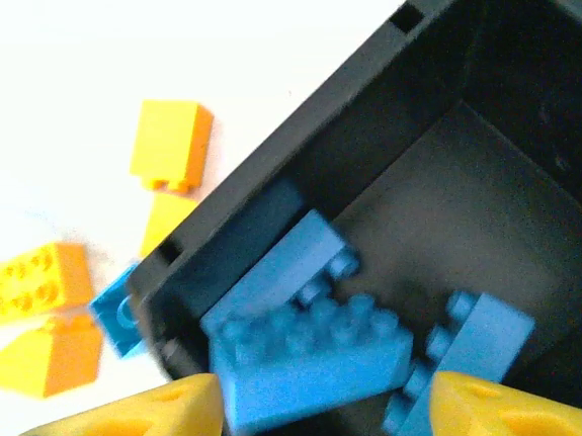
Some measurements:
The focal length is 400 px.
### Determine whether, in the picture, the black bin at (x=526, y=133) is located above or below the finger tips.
Above.

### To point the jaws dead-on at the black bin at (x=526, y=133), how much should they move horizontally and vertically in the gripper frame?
7.8 centimetres right / 4.4 centimetres up.

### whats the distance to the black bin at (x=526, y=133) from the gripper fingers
12.5 centimetres.

